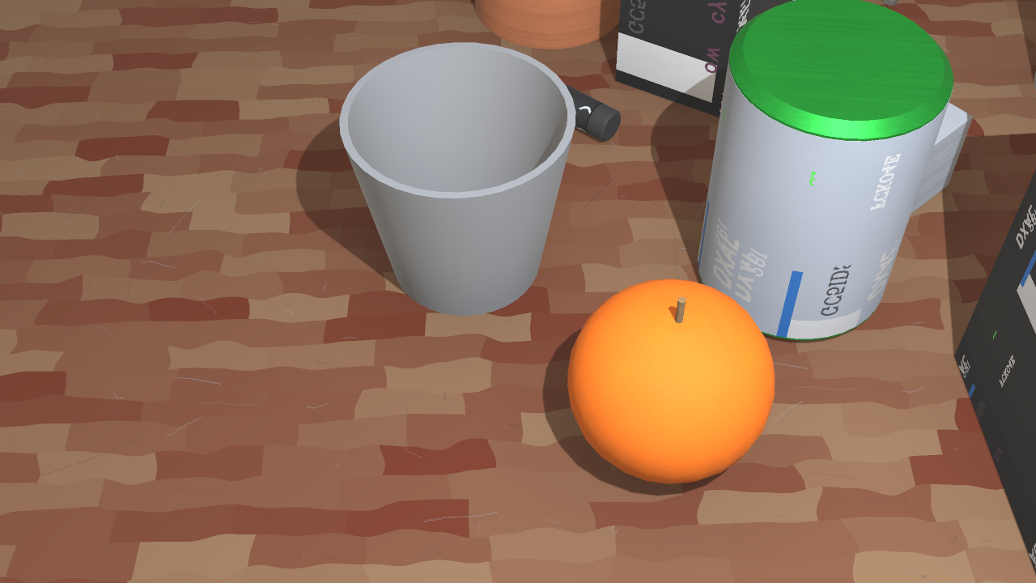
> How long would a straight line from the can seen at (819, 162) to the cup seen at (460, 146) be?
They're about 156 millimeters apart.
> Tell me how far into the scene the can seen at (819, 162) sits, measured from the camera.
384 millimeters from the camera.
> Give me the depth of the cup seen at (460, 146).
Somewhere near 481 millimeters.
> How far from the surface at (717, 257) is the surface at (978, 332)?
I get 97 millimeters.
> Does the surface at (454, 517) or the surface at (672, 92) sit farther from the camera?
The farther one is the surface at (672, 92).
